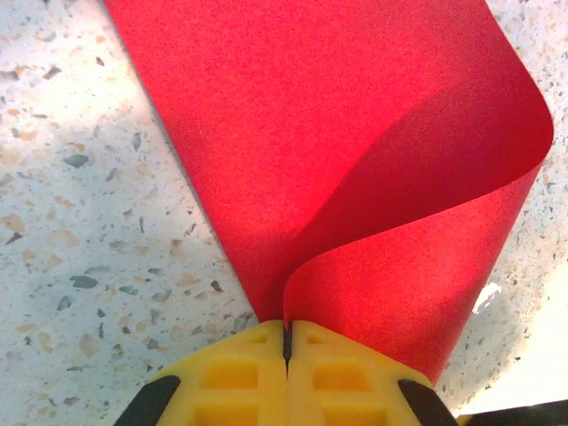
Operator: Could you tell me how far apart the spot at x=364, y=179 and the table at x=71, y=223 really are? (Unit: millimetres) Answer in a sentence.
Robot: The distance of the spot at x=364, y=179 from the table at x=71, y=223 is about 72 millimetres.
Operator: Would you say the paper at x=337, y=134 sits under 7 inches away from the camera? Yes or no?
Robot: yes
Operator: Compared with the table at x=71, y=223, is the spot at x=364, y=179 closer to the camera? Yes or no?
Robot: no
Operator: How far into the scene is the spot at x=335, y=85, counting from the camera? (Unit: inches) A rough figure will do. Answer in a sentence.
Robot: In this image, the depth of the spot at x=335, y=85 is roughly 3 inches.
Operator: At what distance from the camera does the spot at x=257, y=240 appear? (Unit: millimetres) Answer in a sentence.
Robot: The camera sees the spot at x=257, y=240 at a depth of 86 millimetres.
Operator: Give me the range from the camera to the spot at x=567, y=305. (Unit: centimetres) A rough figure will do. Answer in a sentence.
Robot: From where the picture was taken, the spot at x=567, y=305 is about 14 centimetres away.
